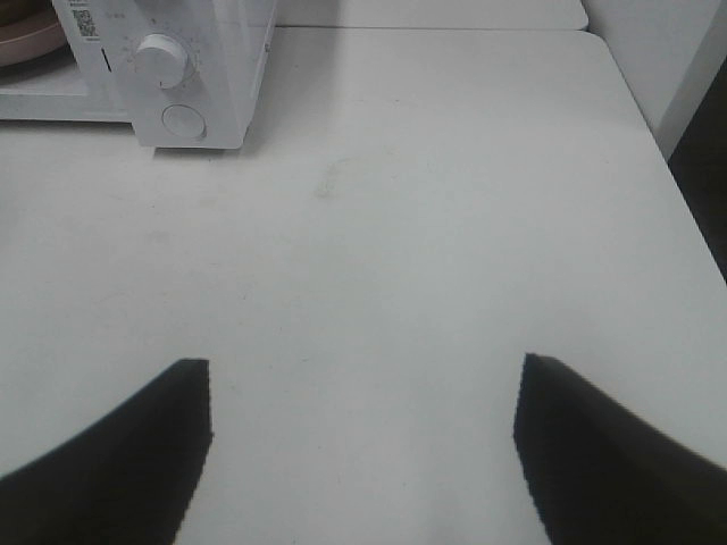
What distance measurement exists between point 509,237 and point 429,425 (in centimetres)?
18.0

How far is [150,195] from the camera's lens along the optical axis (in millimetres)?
499

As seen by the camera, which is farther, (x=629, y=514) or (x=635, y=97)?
(x=635, y=97)

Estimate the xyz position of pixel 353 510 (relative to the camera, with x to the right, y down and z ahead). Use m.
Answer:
(-0.006, 0.153, 0.335)

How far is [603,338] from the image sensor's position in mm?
412

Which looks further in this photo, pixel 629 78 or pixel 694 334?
pixel 629 78

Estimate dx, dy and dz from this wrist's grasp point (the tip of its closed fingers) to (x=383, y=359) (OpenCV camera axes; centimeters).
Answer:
(1.3, 4.5, 27.7)

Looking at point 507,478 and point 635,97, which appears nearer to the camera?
point 507,478

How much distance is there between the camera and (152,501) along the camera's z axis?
3.56 inches

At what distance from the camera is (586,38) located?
2.223 ft

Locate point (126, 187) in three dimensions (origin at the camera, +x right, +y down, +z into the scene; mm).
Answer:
(-210, -55, 505)

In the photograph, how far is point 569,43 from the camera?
26.33 inches

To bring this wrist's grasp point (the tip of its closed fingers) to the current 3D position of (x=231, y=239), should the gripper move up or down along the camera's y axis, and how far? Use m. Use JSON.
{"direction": "up", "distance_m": 0.041}

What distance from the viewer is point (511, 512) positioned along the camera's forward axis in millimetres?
335

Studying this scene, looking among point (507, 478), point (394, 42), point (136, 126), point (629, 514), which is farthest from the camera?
point (394, 42)

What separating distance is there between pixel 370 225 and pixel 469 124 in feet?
0.562

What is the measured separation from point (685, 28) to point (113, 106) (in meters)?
0.510

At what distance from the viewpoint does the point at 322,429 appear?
0.365 m

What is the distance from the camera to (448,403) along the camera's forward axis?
1.239ft

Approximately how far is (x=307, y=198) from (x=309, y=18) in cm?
30.8

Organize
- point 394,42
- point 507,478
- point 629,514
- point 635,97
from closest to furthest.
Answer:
point 629,514
point 507,478
point 635,97
point 394,42

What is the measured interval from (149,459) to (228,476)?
28.4 cm

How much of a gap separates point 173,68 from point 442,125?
26.1cm

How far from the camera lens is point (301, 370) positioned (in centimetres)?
39.2

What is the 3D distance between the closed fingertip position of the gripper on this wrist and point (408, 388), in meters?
0.272

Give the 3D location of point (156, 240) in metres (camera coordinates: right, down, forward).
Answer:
(-0.171, -0.008, 0.466)

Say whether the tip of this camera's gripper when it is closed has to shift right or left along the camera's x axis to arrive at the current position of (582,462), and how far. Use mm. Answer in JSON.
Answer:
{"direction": "right", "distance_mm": 35}
